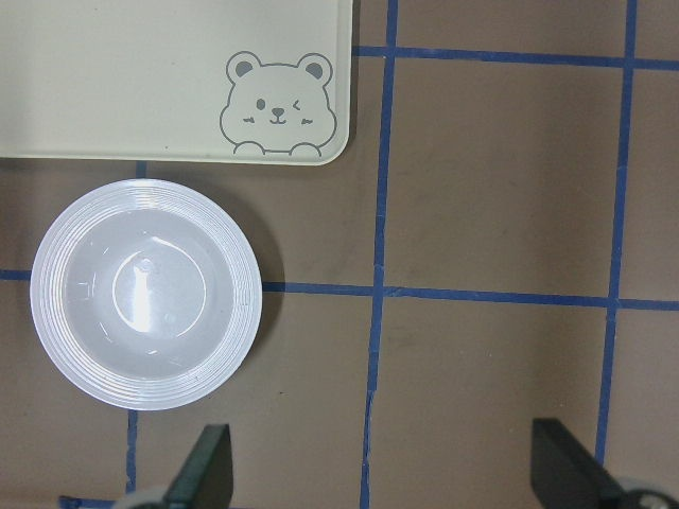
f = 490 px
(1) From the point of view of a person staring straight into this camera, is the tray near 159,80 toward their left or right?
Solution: Right.
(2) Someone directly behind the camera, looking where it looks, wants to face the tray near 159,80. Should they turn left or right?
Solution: Left.
